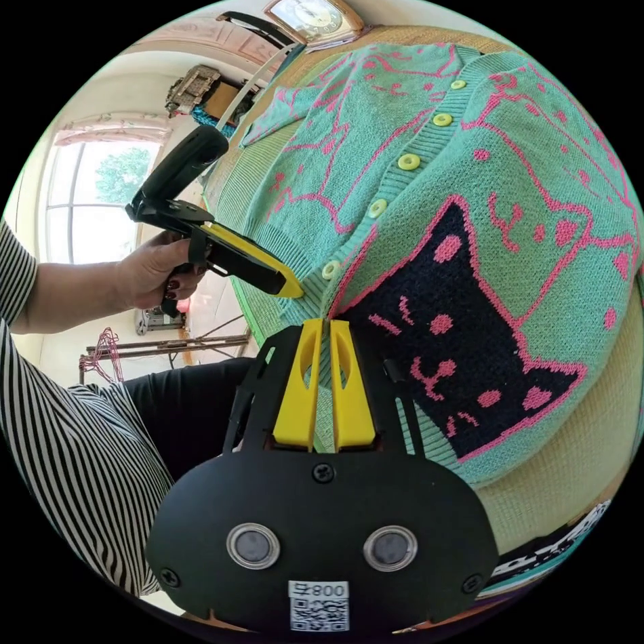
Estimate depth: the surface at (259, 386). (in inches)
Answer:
2.9
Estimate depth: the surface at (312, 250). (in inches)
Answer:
9.2
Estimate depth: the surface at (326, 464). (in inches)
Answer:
1.8
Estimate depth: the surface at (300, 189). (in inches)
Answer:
9.8
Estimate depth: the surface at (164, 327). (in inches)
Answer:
112.5
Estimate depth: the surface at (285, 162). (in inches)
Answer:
10.1
